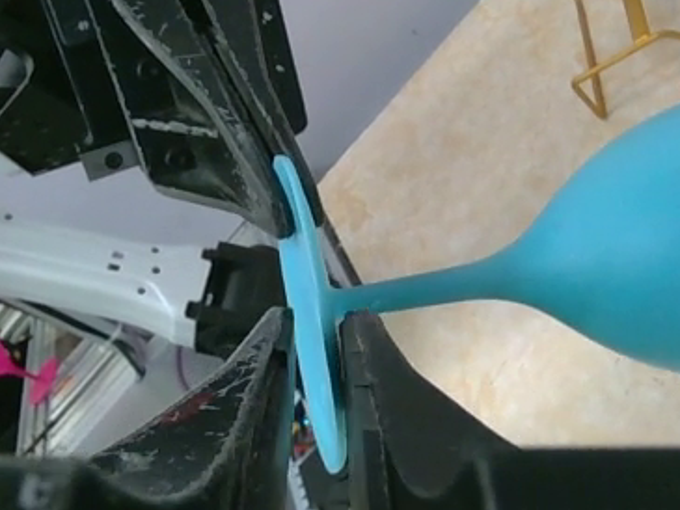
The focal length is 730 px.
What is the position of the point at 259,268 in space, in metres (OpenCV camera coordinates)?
(-0.059, 0.010, 0.538)

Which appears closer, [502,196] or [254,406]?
[254,406]

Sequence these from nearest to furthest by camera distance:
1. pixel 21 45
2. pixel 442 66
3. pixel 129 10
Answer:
pixel 129 10 → pixel 21 45 → pixel 442 66

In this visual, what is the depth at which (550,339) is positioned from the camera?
48.2 cm

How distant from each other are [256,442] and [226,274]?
1.489ft

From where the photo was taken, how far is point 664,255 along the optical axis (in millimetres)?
167

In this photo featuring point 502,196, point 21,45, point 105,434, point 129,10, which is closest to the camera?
point 129,10

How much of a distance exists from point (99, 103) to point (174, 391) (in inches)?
24.11

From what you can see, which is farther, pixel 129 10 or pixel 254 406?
pixel 129 10

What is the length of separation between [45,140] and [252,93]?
0.193 m

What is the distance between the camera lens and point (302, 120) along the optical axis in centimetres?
25.8

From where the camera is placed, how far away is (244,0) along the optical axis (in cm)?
20.2

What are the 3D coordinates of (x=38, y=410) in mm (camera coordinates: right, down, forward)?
(-438, 225, 1063)

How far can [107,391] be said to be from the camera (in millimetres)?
919

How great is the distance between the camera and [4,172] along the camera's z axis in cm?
40.1

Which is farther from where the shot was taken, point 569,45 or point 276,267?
point 569,45

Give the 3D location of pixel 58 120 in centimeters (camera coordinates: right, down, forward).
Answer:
(-12.8, -6.2, 32.8)

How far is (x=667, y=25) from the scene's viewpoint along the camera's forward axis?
532 millimetres

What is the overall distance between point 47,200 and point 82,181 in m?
0.044

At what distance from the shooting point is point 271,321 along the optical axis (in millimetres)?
134

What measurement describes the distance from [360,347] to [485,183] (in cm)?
50.3

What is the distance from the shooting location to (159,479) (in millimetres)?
68

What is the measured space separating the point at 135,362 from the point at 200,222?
0.186 m
